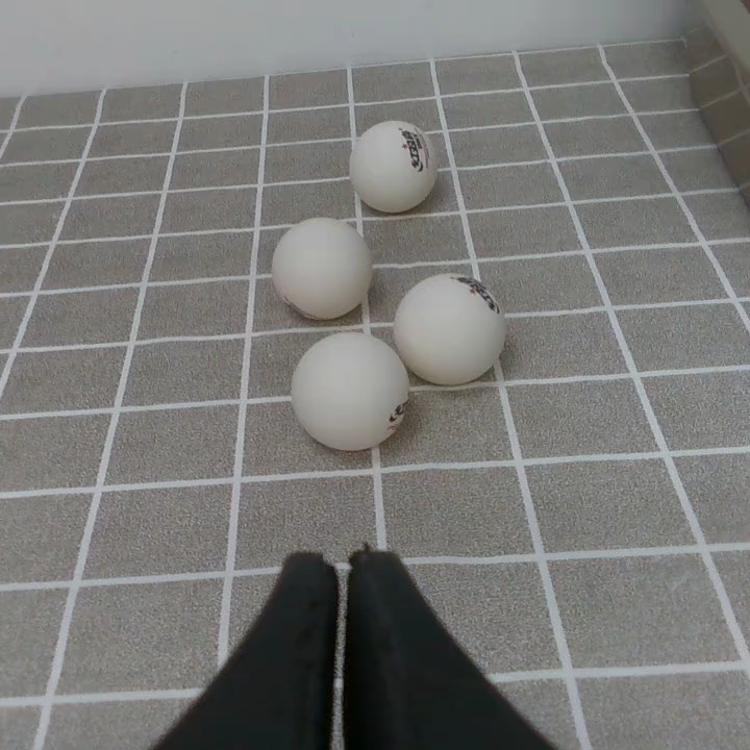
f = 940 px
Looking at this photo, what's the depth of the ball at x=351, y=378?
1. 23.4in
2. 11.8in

2.

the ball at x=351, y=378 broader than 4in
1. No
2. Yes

1.

